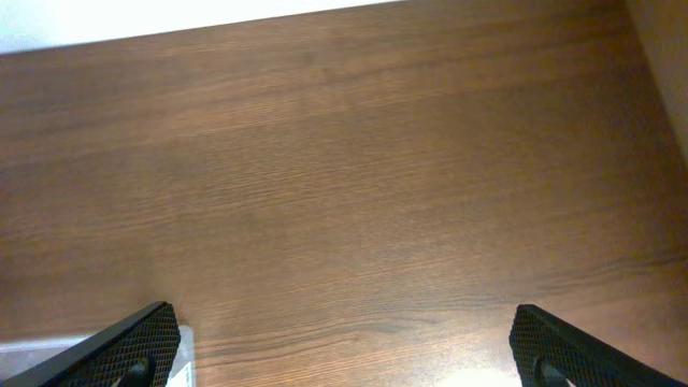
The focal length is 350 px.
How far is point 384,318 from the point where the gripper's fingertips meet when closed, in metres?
0.33

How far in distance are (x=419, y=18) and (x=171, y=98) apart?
1.152ft

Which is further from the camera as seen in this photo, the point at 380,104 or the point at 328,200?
the point at 380,104

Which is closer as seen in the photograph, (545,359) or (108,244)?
(545,359)

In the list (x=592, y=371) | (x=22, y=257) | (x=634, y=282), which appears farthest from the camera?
(x=634, y=282)

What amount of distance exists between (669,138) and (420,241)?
1.246 ft

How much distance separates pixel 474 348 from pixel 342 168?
0.865 feet

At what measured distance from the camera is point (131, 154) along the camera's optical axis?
425mm

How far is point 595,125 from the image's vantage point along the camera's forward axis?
1.542 feet

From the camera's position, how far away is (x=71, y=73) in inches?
17.36

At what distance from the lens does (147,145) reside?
428 mm

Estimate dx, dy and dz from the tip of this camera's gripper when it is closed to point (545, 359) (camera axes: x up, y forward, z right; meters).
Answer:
(-0.003, -0.016, 0.047)

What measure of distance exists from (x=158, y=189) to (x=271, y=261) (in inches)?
6.39

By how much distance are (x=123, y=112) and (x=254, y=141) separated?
0.555ft

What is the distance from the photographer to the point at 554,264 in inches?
16.84

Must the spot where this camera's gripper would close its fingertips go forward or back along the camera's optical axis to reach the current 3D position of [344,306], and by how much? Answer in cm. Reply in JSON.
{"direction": "forward", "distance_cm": 30.9}

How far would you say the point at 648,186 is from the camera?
45.7 centimetres

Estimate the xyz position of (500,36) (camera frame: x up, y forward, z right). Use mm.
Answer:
(221, 488, 225)

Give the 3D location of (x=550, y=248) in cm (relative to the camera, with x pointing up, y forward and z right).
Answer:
(-7.0, 43.2, 26.2)

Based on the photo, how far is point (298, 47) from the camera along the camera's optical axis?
46.6cm

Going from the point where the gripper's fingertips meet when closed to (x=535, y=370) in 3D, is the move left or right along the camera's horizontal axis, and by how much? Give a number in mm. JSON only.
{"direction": "right", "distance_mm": 47}

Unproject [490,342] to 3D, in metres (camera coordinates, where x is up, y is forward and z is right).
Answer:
(-0.175, 0.405, 0.175)

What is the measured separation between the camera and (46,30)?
1.384 feet

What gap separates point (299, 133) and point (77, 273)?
0.991 ft

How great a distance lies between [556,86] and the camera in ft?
1.57

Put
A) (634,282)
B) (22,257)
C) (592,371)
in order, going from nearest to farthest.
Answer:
(592,371) → (22,257) → (634,282)
